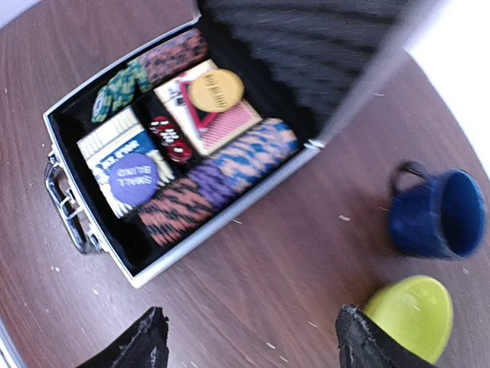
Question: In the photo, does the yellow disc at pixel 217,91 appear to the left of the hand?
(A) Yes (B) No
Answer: (A)

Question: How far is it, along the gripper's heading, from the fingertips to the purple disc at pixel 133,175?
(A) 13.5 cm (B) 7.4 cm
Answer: (A)

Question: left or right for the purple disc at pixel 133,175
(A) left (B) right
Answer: (A)

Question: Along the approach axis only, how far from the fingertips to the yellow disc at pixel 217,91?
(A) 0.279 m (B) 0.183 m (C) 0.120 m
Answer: (B)

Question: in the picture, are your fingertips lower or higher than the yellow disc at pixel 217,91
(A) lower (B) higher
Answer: (A)

